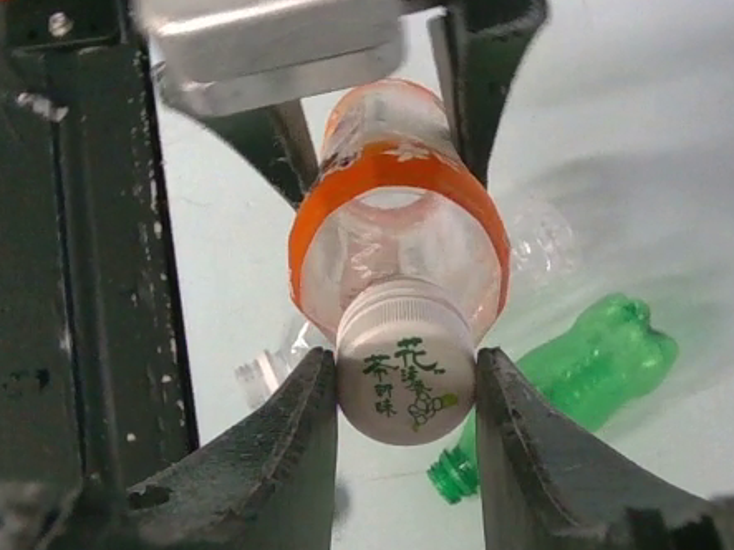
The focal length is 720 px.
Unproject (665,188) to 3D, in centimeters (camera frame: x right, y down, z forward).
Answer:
(20.5, -6.0, 47.7)

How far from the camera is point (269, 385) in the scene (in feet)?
1.290

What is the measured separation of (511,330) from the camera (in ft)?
1.481

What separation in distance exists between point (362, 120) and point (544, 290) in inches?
10.28

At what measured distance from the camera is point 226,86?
0.126 metres

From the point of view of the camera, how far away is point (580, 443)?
0.088 meters

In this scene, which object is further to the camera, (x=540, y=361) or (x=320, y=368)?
(x=540, y=361)

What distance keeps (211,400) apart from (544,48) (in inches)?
12.95

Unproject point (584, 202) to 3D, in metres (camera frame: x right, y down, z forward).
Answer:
(0.147, -0.049, 0.473)

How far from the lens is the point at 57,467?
42.1 cm

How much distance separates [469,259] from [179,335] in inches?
11.95

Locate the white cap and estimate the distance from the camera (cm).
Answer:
(405, 361), 14.2 cm

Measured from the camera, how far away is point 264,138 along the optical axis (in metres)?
0.210

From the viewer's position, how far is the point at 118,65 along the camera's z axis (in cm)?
48.6

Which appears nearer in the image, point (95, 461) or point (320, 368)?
point (320, 368)

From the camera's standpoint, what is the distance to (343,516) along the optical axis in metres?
0.078

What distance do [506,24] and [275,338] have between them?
30.8 cm
